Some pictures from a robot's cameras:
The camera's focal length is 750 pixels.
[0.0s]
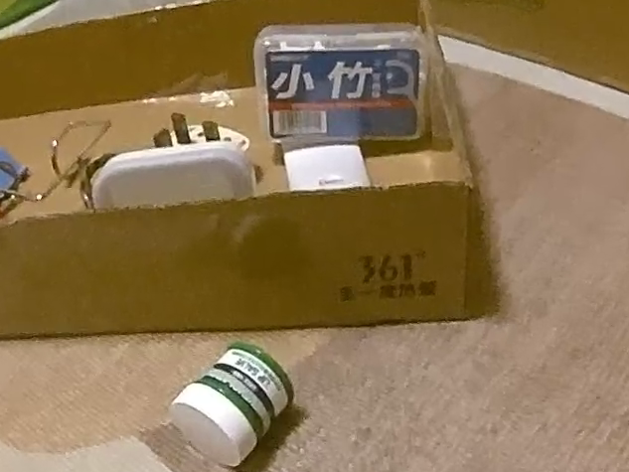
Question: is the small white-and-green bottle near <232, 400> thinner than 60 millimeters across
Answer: yes

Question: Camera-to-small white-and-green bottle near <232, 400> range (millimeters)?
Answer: Maybe 240 millimeters.

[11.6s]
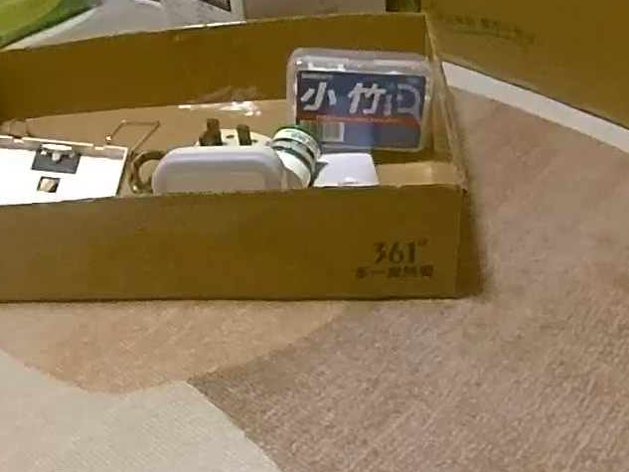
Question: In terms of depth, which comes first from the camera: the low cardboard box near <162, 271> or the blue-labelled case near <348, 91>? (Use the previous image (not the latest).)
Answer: That would be the low cardboard box.

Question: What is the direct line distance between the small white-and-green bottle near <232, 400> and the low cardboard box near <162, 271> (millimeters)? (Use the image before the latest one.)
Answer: It comes to 64 millimeters.

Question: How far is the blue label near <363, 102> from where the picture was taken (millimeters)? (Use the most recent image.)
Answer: About 409 millimeters.

